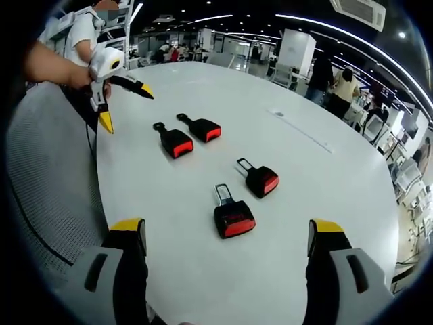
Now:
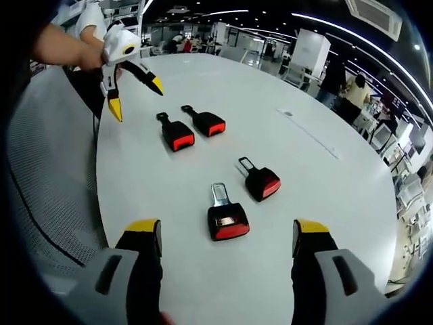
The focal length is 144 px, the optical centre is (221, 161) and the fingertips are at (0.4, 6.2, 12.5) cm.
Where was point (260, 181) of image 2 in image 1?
[259, 179]
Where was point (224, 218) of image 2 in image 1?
[230, 215]
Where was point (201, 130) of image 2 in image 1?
[198, 136]
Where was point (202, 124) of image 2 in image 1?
[199, 131]
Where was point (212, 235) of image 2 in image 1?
[220, 233]
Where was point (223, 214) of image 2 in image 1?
[229, 213]
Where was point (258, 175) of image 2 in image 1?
[257, 173]
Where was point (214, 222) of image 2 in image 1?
[222, 220]
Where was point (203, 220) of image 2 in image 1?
[210, 219]
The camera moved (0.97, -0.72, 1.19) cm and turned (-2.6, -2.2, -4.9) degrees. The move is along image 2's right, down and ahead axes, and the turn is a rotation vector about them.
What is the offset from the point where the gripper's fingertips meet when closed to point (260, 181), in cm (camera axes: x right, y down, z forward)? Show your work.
In image 1: (259, 179)
Lens distortion: small
With the camera's turn undone = (259, 179) rotated by (2.6, 2.2, 4.9) degrees = (263, 176)
Parallax in y = 176 - 181 = -5 px, too small to triangulate
Depth by eye ≈ 22.9 cm
Right of the camera ≈ 6.4 cm
Down from the camera ≈ 3.3 cm
Offset = (right, down, depth) - fingertips = (6.4, 3.3, 22.9) - (0.4, 6.2, 12.5) = (6.0, -2.9, 10.4) cm
Would the fingertips close on that exact spot? no
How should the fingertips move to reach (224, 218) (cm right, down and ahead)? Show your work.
In image 1: (230, 215)
Lens distortion: small
With the camera's turn undone = (230, 215) rotated by (2.6, 2.2, 4.9) degrees = (231, 209)
Parallax in y = 209 - 218 = -9 px, too small to triangulate
Depth by eye ≈ 17.8 cm
Right of the camera ≈ 0.4 cm
Down from the camera ≈ 7.4 cm
Offset = (right, down, depth) - fingertips = (0.4, 7.4, 17.8) - (0.4, 6.2, 12.5) = (0.0, 1.2, 5.3) cm
Would the fingertips close on that exact spot? no
